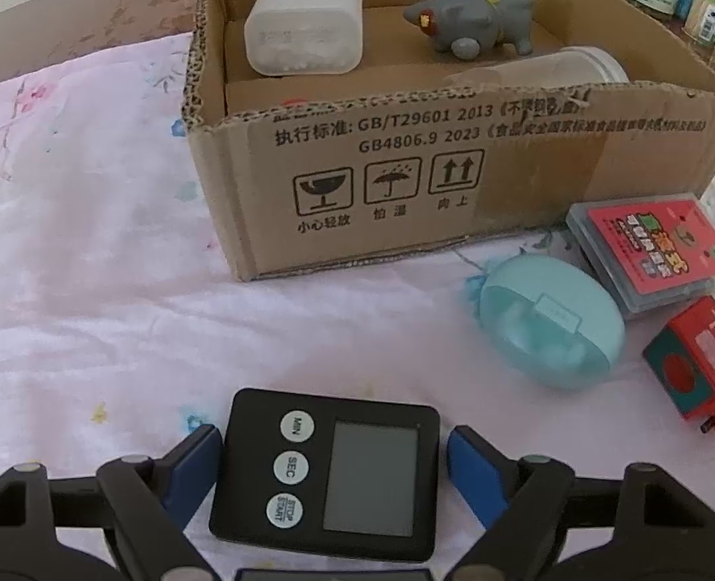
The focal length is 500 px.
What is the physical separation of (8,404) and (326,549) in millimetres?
133

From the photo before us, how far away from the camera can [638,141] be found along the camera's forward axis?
177 mm

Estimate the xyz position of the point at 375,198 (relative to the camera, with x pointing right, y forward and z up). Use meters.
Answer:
(0.006, 0.173, 0.033)

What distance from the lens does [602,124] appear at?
16.6cm

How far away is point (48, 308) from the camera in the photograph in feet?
0.590

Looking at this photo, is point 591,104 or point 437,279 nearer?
point 591,104

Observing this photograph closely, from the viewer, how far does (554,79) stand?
0.190m

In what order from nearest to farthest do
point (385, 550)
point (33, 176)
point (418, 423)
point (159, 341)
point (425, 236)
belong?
point (385, 550), point (418, 423), point (159, 341), point (425, 236), point (33, 176)

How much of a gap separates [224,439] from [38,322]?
0.322 ft

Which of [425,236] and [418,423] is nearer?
[418,423]

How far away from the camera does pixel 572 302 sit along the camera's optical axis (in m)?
0.168

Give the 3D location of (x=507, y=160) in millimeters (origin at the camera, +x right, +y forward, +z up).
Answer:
(55, 172, 48)

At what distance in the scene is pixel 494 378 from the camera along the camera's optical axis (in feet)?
0.569

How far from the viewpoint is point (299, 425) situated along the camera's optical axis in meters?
0.151

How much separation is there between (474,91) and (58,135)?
0.806 ft

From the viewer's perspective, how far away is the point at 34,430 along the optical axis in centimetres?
14.9

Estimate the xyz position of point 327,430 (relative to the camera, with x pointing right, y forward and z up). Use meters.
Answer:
(-0.009, 0.151, -0.044)

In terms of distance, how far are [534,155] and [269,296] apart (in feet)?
0.377

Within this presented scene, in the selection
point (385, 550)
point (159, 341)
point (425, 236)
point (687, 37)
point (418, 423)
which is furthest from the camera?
point (687, 37)

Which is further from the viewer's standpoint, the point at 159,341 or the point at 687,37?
the point at 687,37

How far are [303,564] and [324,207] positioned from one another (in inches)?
4.65

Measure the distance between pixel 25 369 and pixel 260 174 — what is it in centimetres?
12.2

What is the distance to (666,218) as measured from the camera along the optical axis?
0.196 m
